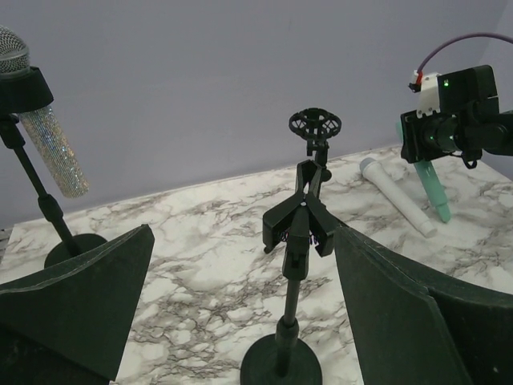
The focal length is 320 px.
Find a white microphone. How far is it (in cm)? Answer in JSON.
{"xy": [371, 168], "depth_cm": 71.9}
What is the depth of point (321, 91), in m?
0.699
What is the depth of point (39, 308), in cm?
7.1
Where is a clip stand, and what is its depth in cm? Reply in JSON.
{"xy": [278, 358], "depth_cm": 37.6}
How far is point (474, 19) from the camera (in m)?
0.716
